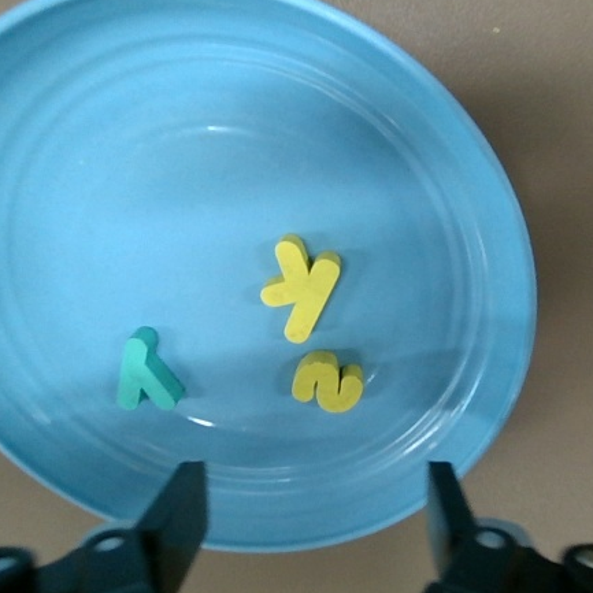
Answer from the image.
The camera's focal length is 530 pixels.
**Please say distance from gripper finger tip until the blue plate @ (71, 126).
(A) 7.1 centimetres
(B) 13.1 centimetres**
(B) 13.1 centimetres

